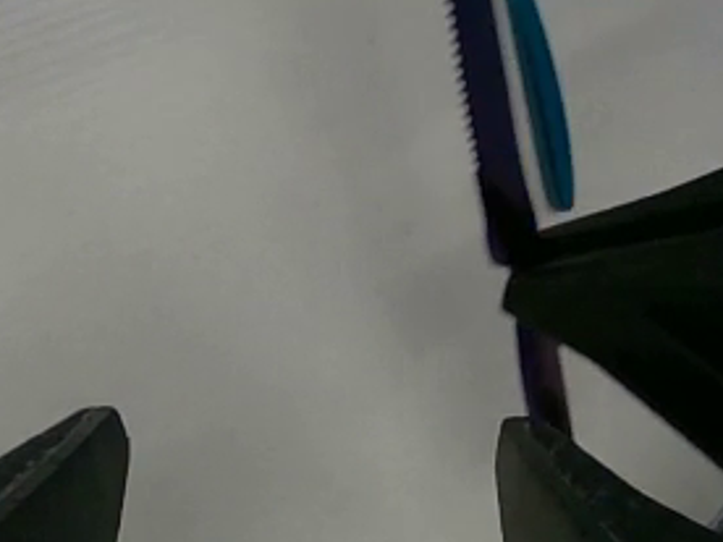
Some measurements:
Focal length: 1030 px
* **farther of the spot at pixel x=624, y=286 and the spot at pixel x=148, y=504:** the spot at pixel x=148, y=504
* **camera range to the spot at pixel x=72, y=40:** 0.286m
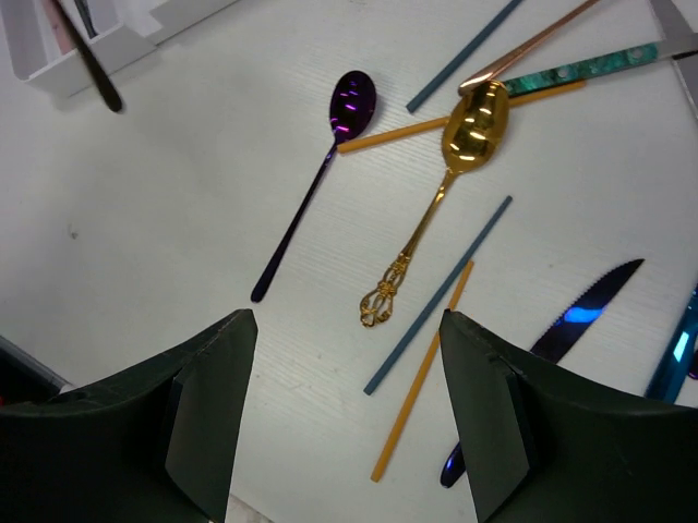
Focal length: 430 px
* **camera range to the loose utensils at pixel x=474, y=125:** 0.302m
